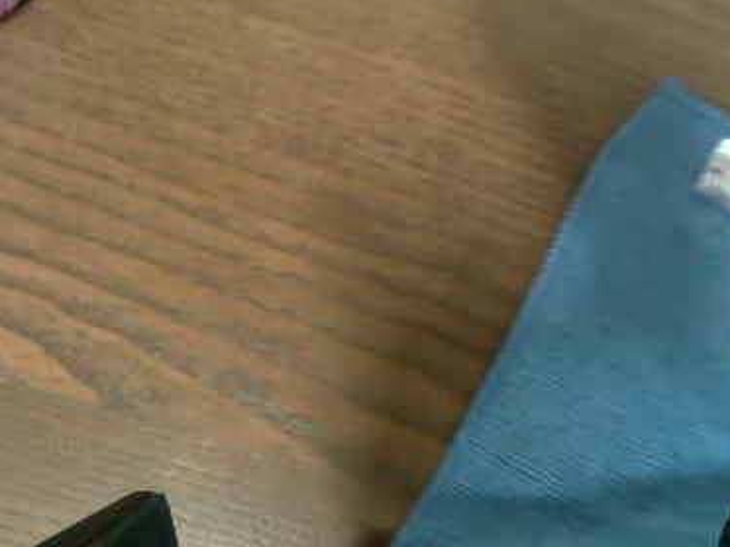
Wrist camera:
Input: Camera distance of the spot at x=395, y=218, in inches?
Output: That's 8.4 in.
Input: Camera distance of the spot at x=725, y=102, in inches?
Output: That's 8.8 in.
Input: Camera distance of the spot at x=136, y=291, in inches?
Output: That's 8.2 in.
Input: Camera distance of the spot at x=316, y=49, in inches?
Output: That's 9.1 in.
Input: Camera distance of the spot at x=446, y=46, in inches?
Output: That's 9.1 in.
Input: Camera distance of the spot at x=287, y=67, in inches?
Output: That's 9.1 in.
